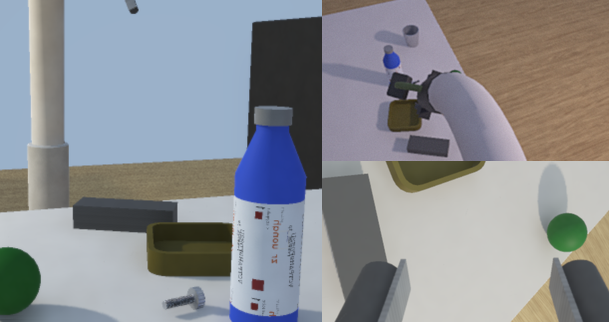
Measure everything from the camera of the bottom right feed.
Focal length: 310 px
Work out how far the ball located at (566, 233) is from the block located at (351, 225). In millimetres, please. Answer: I'd say 268 mm.
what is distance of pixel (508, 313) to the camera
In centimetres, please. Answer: 43.6 cm, roughly.
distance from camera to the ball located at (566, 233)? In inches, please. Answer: 16.2 in, roughly.
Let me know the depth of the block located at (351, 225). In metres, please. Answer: Close to 0.315 m.
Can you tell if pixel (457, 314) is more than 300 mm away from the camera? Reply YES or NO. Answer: YES
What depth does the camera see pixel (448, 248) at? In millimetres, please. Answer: It's roughly 393 mm from the lens.
